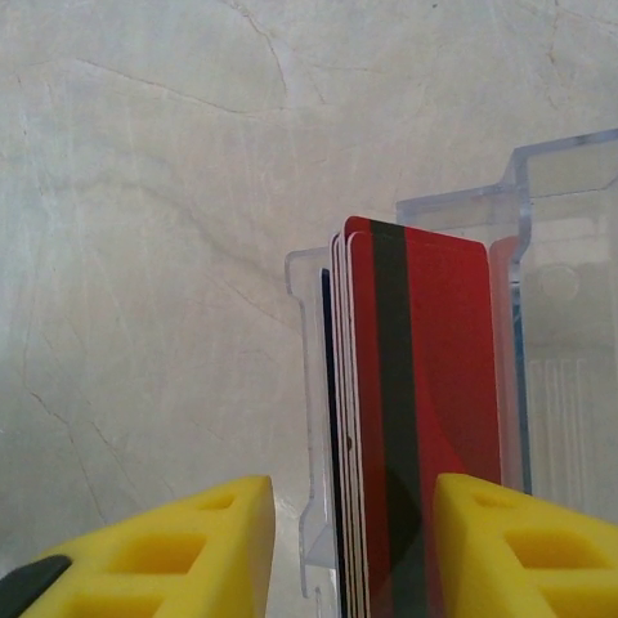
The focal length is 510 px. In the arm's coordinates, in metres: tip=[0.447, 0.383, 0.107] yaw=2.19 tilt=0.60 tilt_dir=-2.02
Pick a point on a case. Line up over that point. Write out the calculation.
Case: at (605, 380)
Going straight down, the gripper lands at: (352, 501)
Error right in the picture ≈ 0.055 m
Error up in the picture ≈ 0.016 m
Picture right, in the arm's axes = (cos(yaw), sin(yaw)) = (cos(2.19), sin(2.19)) = (-0.580, 0.814)
Picture up, in the arm's axes = (-sin(yaw), cos(yaw)) = (-0.814, -0.580)
Move = error right * picture right + error up * picture up = 0.055 * (-0.580, 0.814) + 0.016 * (-0.814, -0.580) = (-0.045, 0.035) m
Target = tip + move = (0.447, 0.383) + (-0.045, 0.035) = (0.402, 0.418) m
Length of the move = sqrt((-0.045)^2 + 0.035^2) = 0.057 m
Lined up before moving (within 0.02 m)? 0.057 >= 0.02, so no
